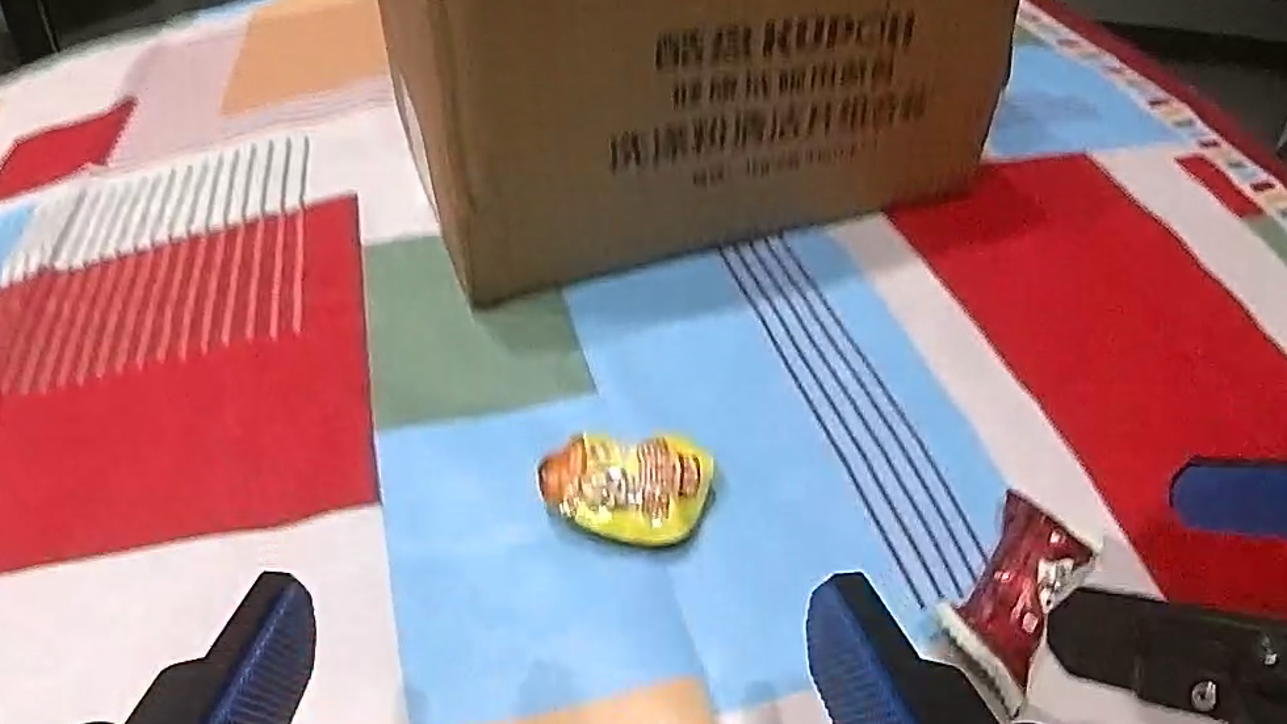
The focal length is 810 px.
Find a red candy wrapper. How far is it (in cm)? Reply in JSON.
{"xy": [1040, 561], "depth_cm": 17.9}
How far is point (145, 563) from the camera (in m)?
0.22
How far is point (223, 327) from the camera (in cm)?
28.8
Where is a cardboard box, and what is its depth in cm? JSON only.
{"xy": [669, 28], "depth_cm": 22.7}
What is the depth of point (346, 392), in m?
0.26
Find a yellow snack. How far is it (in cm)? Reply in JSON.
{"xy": [624, 490], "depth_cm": 21.1}
